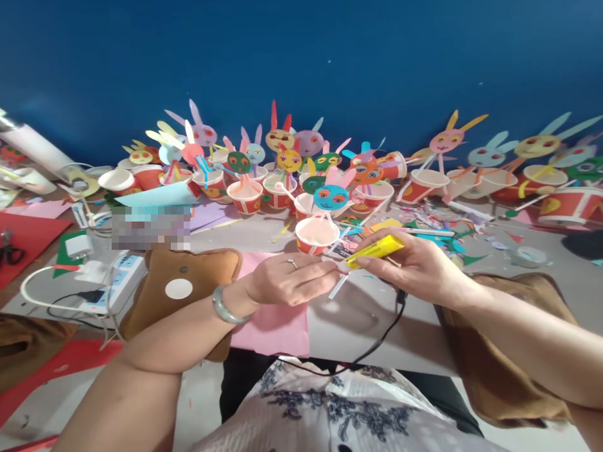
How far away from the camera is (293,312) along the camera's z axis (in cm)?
32.9

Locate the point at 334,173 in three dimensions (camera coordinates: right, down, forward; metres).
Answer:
(0.046, -0.108, 0.326)

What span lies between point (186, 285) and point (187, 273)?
0.023m

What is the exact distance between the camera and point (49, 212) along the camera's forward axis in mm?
414

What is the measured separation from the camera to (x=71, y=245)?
1.142ft

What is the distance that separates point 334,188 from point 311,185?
0.058 meters

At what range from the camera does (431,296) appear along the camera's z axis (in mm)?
217

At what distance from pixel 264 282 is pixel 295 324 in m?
0.154

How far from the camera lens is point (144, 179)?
43.8 centimetres

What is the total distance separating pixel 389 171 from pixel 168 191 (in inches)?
18.65

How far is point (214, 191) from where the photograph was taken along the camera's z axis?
0.446 metres

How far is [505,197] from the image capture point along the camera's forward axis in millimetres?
573

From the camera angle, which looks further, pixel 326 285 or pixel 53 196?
pixel 53 196

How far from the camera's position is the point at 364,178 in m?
0.393

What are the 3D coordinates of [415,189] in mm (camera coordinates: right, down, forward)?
(241, -105, 497)

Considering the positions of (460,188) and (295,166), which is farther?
(460,188)

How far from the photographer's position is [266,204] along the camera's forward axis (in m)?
0.480

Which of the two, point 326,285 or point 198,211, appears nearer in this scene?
point 326,285

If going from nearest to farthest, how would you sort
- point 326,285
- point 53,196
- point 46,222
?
1. point 326,285
2. point 46,222
3. point 53,196

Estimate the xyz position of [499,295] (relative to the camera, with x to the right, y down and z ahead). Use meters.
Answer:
(0.184, 0.087, 0.231)

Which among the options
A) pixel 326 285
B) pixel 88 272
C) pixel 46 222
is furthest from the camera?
pixel 46 222

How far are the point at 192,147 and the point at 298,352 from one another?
1.630 feet

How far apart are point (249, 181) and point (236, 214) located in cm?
11.5
